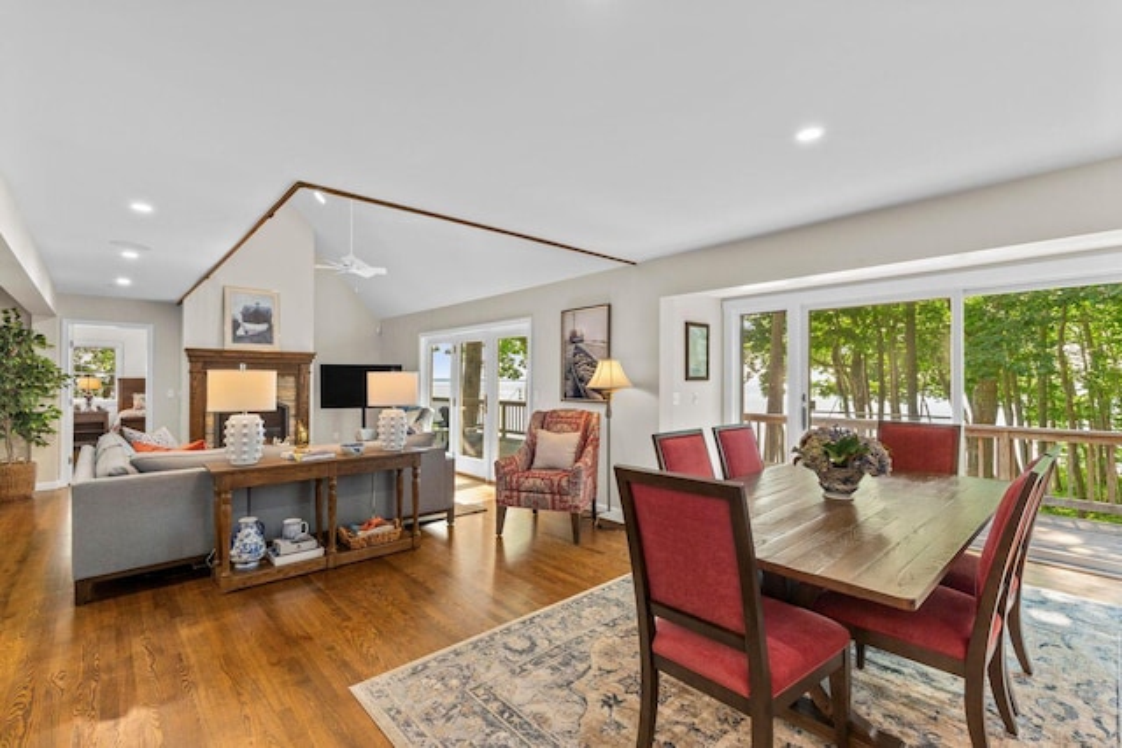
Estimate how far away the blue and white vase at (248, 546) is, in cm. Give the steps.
Edges: (248, 516), (248, 569)
Real size ≈ 32.2 cm
Apparent size = 569 - 516 = 53 px
Focal length ≈ 530 px
Depth = focal length * real size / apparent size = 530 * 32.2 / 53 = 322.0 cm
